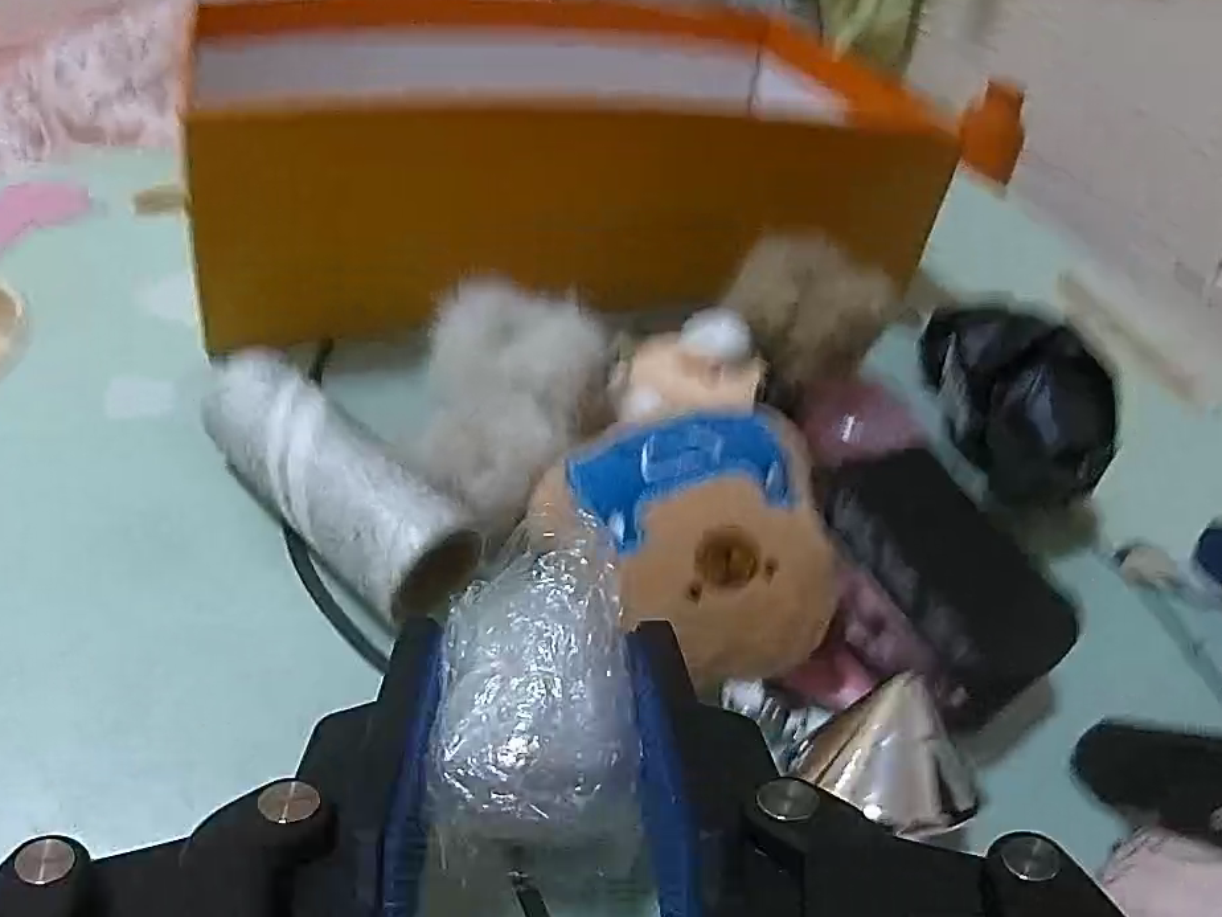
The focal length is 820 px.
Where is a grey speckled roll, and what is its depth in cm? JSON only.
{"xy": [374, 524], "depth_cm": 14.4}
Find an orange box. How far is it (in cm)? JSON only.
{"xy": [397, 142], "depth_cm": 17.6}
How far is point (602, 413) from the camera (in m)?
0.164
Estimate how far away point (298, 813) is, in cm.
7.4
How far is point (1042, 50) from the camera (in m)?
0.752
